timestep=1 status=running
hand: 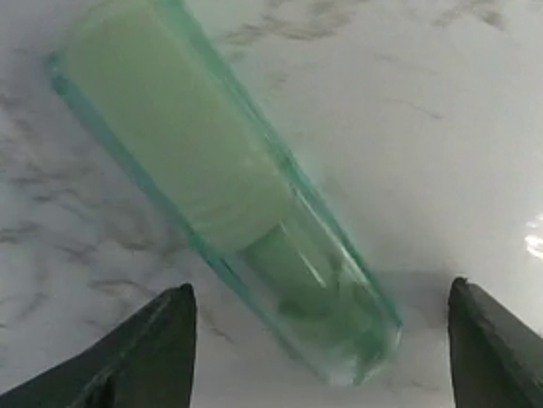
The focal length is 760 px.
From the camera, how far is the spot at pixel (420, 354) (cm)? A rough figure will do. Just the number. 15
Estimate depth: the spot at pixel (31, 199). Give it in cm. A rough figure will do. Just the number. 16
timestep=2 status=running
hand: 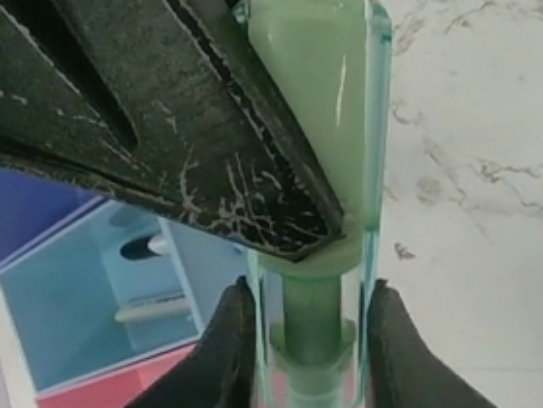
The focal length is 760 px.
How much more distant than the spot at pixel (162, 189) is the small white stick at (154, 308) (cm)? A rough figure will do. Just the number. 33
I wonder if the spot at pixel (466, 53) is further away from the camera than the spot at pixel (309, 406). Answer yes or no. Yes
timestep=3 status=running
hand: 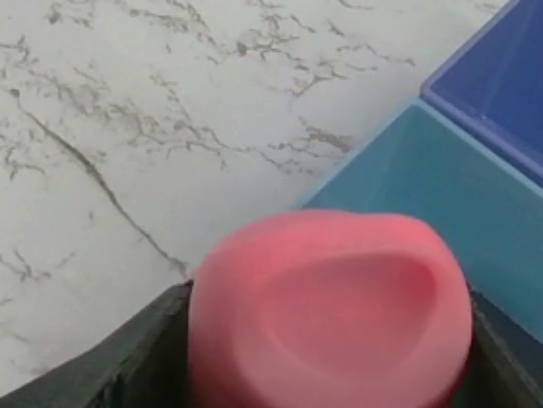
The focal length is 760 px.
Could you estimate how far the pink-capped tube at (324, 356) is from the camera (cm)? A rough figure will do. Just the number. 10
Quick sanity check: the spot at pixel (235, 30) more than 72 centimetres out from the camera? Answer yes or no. No
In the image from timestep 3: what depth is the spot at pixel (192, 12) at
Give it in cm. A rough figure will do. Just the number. 31
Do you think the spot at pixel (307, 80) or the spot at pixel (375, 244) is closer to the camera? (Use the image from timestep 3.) spot at pixel (375, 244)
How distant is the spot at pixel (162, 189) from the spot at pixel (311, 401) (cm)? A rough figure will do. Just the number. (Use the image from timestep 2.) 5
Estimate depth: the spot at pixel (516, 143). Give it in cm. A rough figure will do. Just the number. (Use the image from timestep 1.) 14
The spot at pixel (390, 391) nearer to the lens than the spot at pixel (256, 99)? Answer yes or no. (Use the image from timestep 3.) Yes
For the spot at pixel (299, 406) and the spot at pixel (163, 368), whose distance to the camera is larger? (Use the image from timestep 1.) spot at pixel (299, 406)
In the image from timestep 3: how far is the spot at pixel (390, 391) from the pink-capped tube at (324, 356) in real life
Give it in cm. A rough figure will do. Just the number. 1
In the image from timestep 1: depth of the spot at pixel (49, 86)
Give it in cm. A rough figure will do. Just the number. 15
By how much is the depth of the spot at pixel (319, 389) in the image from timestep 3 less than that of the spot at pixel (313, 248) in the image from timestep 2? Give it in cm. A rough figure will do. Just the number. 3
